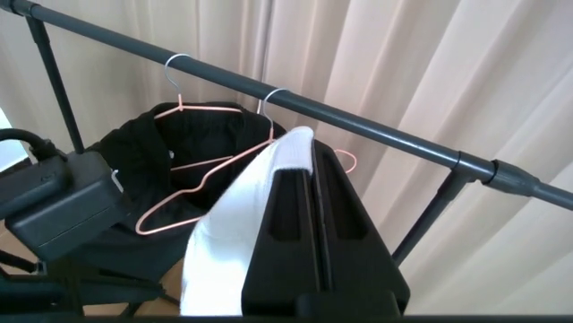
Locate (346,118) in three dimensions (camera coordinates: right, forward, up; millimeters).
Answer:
(82, 380, 54)

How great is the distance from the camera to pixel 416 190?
904mm

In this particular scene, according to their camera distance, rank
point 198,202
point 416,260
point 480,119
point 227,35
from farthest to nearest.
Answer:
1. point 416,260
2. point 227,35
3. point 480,119
4. point 198,202

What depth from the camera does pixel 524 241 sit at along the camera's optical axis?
0.834 meters

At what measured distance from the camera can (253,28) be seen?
783 millimetres

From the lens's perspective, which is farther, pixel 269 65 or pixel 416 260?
pixel 416 260

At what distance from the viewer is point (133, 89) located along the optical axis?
107.2cm

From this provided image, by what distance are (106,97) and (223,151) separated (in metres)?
0.850

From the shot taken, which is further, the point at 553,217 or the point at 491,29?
the point at 553,217

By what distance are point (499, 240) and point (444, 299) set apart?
0.381 metres

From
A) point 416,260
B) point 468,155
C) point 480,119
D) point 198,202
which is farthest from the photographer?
point 416,260

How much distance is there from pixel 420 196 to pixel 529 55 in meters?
0.455

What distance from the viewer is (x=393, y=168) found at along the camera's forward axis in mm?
861

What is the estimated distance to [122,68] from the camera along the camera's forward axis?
103.7 cm

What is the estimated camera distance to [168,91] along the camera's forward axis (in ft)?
3.298

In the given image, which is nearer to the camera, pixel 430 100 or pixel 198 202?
pixel 198 202

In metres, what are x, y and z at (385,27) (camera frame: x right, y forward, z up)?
(0.242, 0.693, 0.318)

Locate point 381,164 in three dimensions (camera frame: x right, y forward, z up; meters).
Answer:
(0.286, 0.853, -0.012)

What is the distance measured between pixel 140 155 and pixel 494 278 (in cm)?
112.0

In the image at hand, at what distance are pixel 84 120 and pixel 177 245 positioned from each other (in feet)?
3.216

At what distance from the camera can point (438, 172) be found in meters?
0.834

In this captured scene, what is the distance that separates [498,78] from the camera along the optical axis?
648mm

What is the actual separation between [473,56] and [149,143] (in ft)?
2.284
